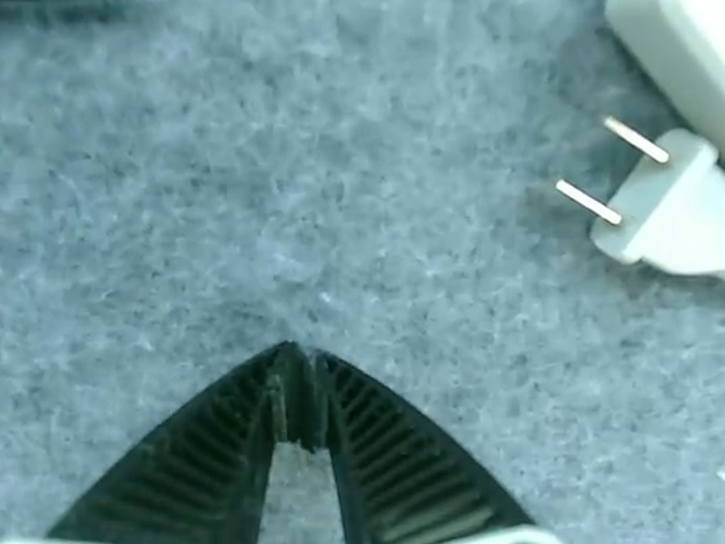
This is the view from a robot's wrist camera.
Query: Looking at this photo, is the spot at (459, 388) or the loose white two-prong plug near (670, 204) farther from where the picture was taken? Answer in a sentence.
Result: Comparing the spot at (459, 388) with the loose white two-prong plug near (670, 204), the object at greater depth is the spot at (459, 388).
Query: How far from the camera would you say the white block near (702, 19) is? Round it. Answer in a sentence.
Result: The camera sees the white block near (702, 19) at a depth of 3 inches.
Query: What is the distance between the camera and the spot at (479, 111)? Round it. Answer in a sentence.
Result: From the viewpoint of this photo, the spot at (479, 111) is 4 inches away.
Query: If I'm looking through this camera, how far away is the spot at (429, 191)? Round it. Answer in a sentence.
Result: The camera sees the spot at (429, 191) at a depth of 4 inches.
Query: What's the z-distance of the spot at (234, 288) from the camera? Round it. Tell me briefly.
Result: The spot at (234, 288) is at a depth of 5 inches.
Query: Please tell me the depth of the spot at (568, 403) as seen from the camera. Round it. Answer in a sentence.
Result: From where the picture was taken, the spot at (568, 403) is about 5 inches away.
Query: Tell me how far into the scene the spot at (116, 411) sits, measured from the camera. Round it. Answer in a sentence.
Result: From the lens, the spot at (116, 411) is about 5 inches away.
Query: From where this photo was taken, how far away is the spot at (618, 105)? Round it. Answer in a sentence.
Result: From where the picture was taken, the spot at (618, 105) is about 4 inches away.
